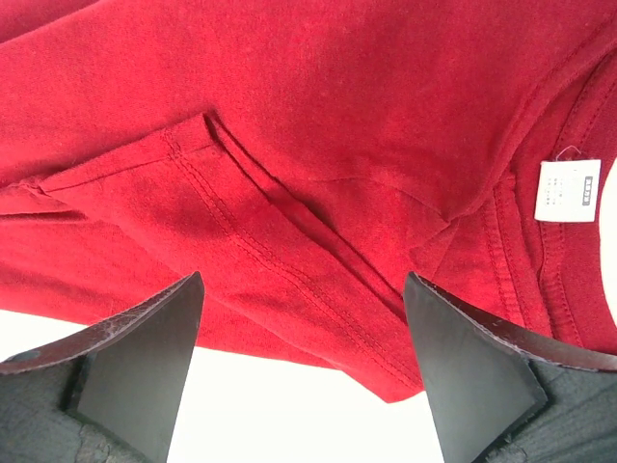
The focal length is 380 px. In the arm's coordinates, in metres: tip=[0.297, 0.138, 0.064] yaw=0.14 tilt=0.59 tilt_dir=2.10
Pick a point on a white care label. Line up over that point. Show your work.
White care label: at (569, 182)
Going straight down, the gripper lands at: (323, 247)
Gap right in the image ≈ 0.104 m
Gap up in the image ≈ 0.037 m
Image right, in the arm's axes = (cos(yaw), sin(yaw)) = (cos(0.14), sin(0.14)) = (0.990, 0.140)
Image up, in the arm's axes = (-sin(yaw), cos(yaw)) = (-0.140, 0.990)
Move = gap right · image right + gap up · image up = 0.104 · (0.990, 0.140) + 0.037 · (-0.140, 0.990) = (0.098, 0.051) m
New position = tip + move = (0.297, 0.138) + (0.098, 0.051) = (0.395, 0.189) m
Length of the move = √(0.098² + 0.051²) = 0.110 m
Lined up before the move (within 0.02 m)? 0.110 ≥ 0.02, so no
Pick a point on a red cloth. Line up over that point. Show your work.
Red cloth: at (303, 153)
Going straight down, the gripper lands at: (323, 247)
Gap right in the image ≈ -0.010 m
Gap up in the image ≈ 0.046 m
Image right, in the arm's axes = (cos(yaw), sin(yaw)) = (cos(0.14), sin(0.14)) = (0.990, 0.140)
Image up, in the arm's axes = (-sin(yaw), cos(yaw)) = (-0.140, 0.990)
Move = gap right · image right + gap up · image up = -0.010 · (0.990, 0.140) + 0.046 · (-0.140, 0.990) = (-0.016, 0.044) m
New position = tip + move = (0.297, 0.138) + (-0.016, 0.044) = (0.281, 0.182) m
Length of the move = √((-0.016)² + 0.044²) = 0.047 m
Lined up before the move (within 0.02 m)? 0.047 ≥ 0.02, so no
